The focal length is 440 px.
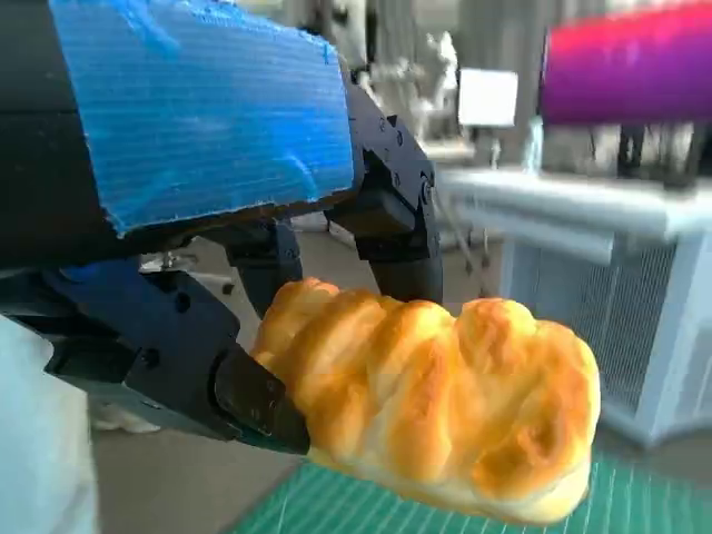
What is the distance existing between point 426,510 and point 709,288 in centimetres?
125.1

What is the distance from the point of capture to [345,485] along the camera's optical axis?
0.882 ft

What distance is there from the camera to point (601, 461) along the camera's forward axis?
292mm

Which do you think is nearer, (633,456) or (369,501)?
(369,501)

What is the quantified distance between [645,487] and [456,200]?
1.184 meters

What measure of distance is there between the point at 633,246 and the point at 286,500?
100.2cm

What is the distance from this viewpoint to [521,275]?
166.5cm

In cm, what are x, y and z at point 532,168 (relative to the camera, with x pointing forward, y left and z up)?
(148.1, -60.6, 34.5)

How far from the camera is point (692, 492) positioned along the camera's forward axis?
267 mm

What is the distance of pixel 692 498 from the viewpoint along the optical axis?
26.2 cm

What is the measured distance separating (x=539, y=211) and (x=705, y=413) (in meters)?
0.846

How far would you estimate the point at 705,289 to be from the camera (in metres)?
1.127

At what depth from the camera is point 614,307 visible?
1.369 meters

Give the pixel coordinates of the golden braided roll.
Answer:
[428, 406]

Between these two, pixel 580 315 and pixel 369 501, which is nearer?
pixel 369 501

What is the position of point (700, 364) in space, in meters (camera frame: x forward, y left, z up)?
(1.231, -0.986, -0.270)

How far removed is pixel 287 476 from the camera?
0.904 ft

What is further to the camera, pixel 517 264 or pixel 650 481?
pixel 517 264
